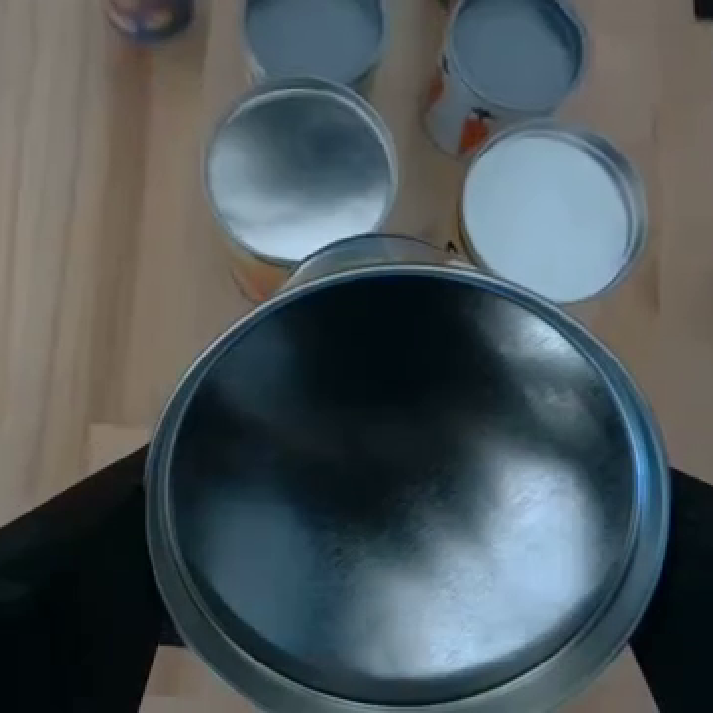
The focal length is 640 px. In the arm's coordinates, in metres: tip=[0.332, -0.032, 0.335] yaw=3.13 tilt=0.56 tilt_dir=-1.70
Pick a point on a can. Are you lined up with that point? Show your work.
Can: pixel (405, 486)
Spot straight below the gripper: (398, 474)
Offset right in the image ~ -0.003 m
Offset up in the image ~ -0.003 m
Image right, in the arm's axes = (cos(yaw), sin(yaw)) = (cos(3.13), sin(3.13)) = (-1.000, 0.012)
Image up, in the arm's axes = (-sin(yaw), cos(yaw)) = (-0.012, -1.000)
Move = offset right * image right + offset up * image up = -0.003 * (-1.000, 0.012) + (-0.003) * (-0.012, -1.000) = (0.003, 0.003) m
Goal = tip + move = (0.332, -0.032) + (0.003, 0.003) = (0.335, -0.029) m
Distance to move = sqrt(0.003**2 + 0.003**2) = 0.004 m
Lined up (within 0.02 m)? 0.004 < 0.02, so yes
